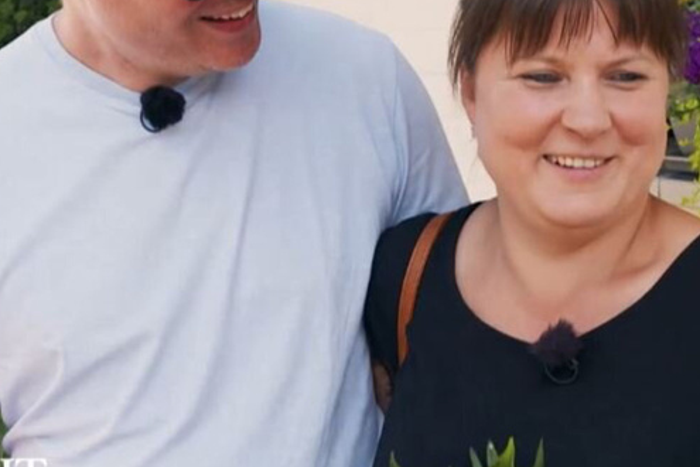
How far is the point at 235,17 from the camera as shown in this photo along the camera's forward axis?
1766 millimetres

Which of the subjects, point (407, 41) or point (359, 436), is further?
point (407, 41)

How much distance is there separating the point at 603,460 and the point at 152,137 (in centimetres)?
66

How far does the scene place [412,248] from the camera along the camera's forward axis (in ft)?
6.15

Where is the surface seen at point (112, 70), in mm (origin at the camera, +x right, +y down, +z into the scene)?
(-295, -203, 1829)

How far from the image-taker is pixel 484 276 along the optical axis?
6.00 ft

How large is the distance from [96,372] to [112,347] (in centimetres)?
4

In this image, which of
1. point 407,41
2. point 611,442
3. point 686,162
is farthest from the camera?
point 407,41

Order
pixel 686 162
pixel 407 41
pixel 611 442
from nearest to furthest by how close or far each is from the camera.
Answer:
pixel 611 442 → pixel 686 162 → pixel 407 41

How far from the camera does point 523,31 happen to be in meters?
1.68

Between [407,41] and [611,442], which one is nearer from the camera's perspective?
[611,442]

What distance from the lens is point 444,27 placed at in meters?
4.03

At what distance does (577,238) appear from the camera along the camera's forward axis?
173 cm

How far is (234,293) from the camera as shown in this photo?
1.79 metres

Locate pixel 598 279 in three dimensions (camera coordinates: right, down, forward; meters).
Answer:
(0.29, 0.05, 1.72)

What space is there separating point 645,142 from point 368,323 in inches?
17.3

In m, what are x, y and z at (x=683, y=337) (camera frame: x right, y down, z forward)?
(0.36, 0.11, 1.61)

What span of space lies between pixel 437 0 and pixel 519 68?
7.87ft

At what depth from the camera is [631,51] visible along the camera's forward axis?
1.66 meters

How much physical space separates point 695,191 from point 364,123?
4.38 ft

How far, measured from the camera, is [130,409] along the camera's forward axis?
1.78 metres

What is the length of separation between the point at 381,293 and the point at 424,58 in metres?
2.37

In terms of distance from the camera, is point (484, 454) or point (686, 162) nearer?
point (484, 454)
